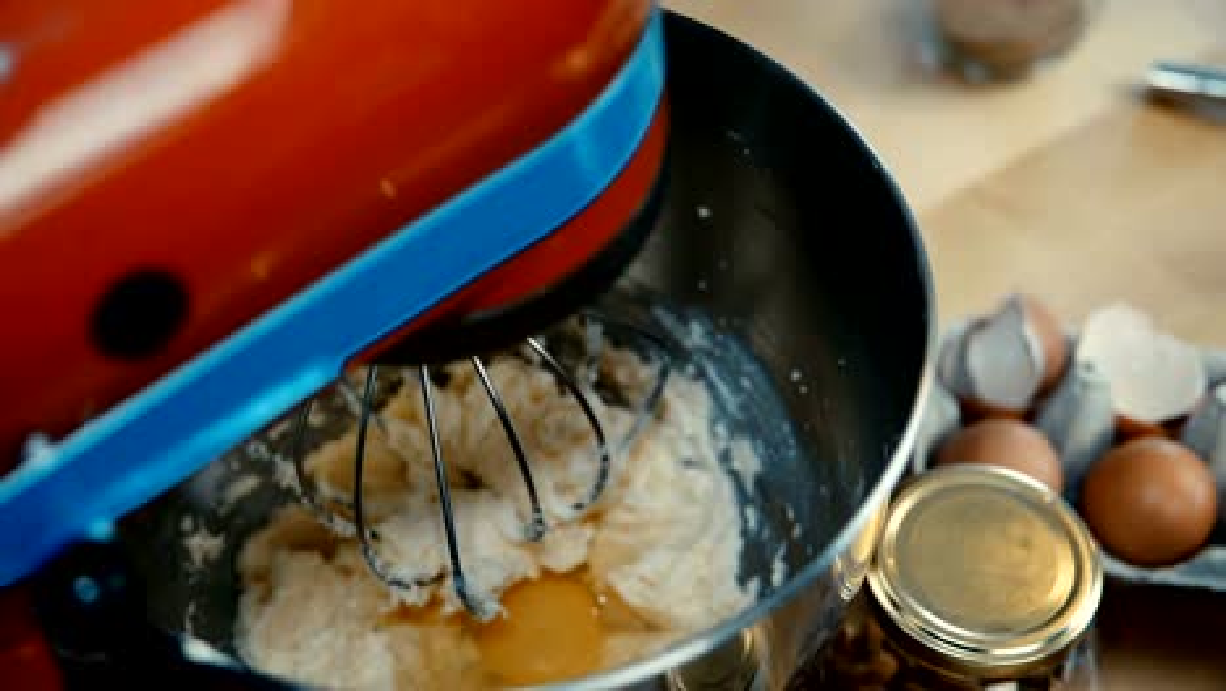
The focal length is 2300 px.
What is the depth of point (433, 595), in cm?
71.6
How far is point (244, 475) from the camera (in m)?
0.751
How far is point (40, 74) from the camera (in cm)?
49.3
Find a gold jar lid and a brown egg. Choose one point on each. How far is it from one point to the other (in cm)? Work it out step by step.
Gold jar lid: pixel (986, 569), depth ≈ 64.1 cm
Brown egg: pixel (1151, 501), depth ≈ 68.1 cm
Gap across the image ≈ 5.8 cm
Depth gap = 68.1 − 64.1 = 4.0 cm
Total distance = √(gap across the image² + depth gap²) = √(5.8² + 4.0²) = 7.0 cm
